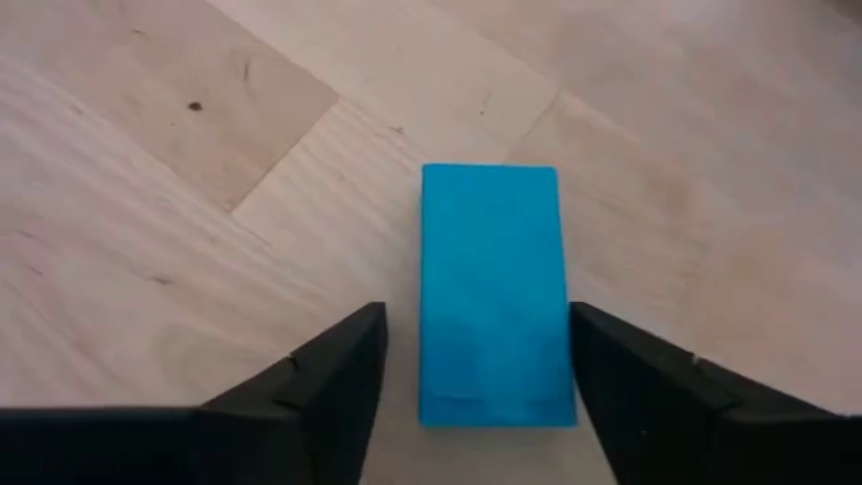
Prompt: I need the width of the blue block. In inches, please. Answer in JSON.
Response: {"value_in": 1.3}

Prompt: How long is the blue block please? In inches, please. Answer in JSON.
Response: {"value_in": 2.3}

